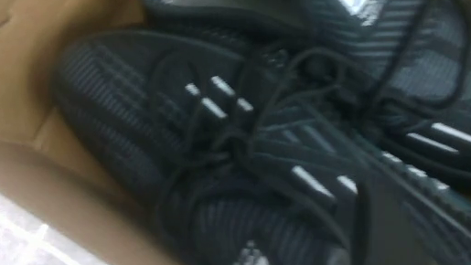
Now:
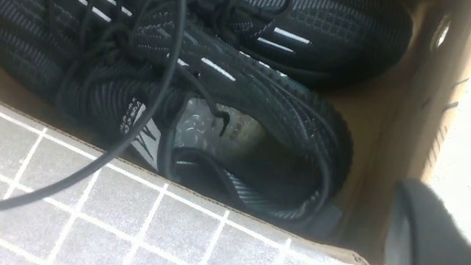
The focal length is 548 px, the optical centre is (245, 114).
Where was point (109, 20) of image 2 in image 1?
[223, 116]
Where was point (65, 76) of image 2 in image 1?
[166, 182]
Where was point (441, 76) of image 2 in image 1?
out of view
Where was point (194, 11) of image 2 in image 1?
[330, 100]
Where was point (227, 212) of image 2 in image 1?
out of view
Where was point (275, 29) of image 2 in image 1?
[436, 125]
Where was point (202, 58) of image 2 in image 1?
[340, 177]
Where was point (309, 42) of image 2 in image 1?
out of view
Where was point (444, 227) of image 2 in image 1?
on the gripper
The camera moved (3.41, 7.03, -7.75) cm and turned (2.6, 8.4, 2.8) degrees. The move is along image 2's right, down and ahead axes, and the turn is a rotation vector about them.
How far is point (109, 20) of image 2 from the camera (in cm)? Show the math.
Same point in image 1: (223, 116)
Lens distortion: small
Without the rotation = (223, 116) rotated by (-2.6, -8.4, -2.8) degrees = (142, 144)
Disparity in y = 144 - 20 = 124 px
Pixels from centre = 144 - 114 = 30 px
Depth = (focal length * move down - pixels from centre * move ahead) / disparity = (548 * 7.03 - 30 * (-7.75)) / 124 = (3852.44 - (-232.5)) / 124 = 4084.94 / 124 = 32.9 cm
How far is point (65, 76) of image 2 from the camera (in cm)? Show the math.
Same point in image 1: (166, 182)
Lens distortion: small
Without the rotation = (166, 182) rotated by (-2.6, -8.4, -2.8) degrees = (85, 216)
Disparity in y = 216 - 76 = 140 px
Pixels from centre = 216 - 114 = 102 px
Depth = (focal length * move down - pixels from centre * move ahead) / disparity = (548 * 7.03 - 102 * (-7.75)) / 140 = (3852.44 - (-790.5)) / 140 = 4642.94 / 140 = 33.2 cm
